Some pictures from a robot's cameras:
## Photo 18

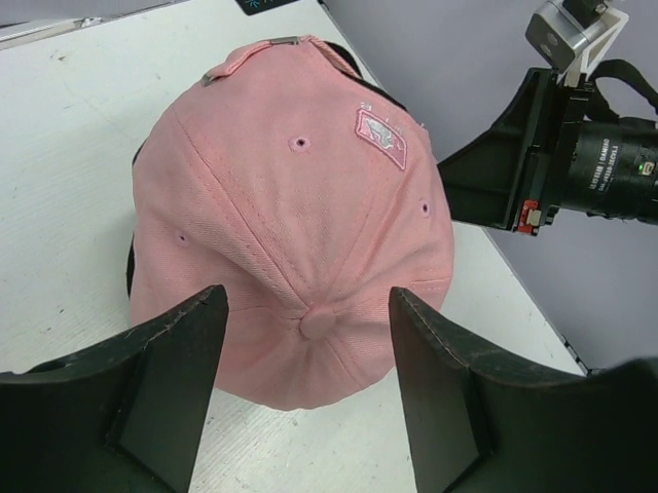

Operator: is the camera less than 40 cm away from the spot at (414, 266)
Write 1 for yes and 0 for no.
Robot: 1
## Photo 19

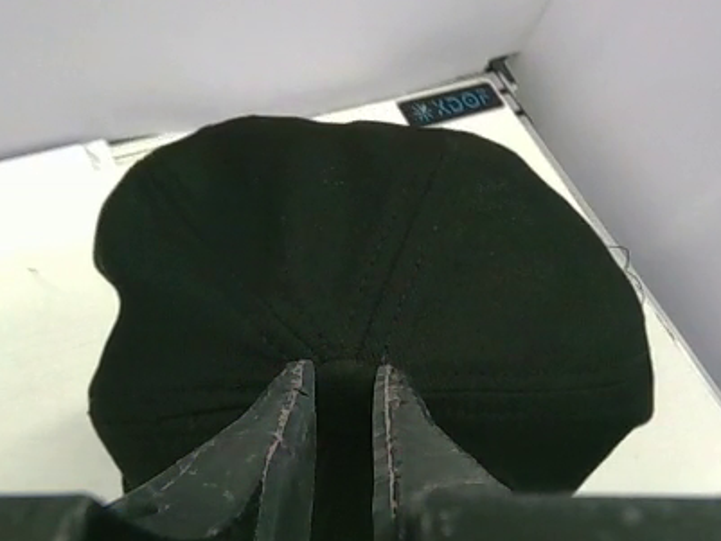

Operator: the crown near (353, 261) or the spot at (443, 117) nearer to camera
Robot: crown near (353, 261)
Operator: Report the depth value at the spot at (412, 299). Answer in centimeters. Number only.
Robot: 17
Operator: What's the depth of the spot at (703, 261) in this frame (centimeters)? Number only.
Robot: 61
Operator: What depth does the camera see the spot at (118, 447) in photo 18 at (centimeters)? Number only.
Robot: 7
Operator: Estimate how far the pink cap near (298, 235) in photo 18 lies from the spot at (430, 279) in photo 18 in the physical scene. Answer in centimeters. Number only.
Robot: 7
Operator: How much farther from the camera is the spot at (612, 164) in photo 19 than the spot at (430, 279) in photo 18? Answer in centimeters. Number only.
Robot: 47
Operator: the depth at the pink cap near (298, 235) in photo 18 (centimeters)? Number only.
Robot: 15
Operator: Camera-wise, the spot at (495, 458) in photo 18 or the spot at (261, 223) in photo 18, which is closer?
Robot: spot at (495, 458) in photo 18
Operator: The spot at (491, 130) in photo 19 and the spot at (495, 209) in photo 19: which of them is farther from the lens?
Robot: spot at (491, 130) in photo 19
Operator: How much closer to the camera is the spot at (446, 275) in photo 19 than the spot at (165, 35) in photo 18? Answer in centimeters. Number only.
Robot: 24
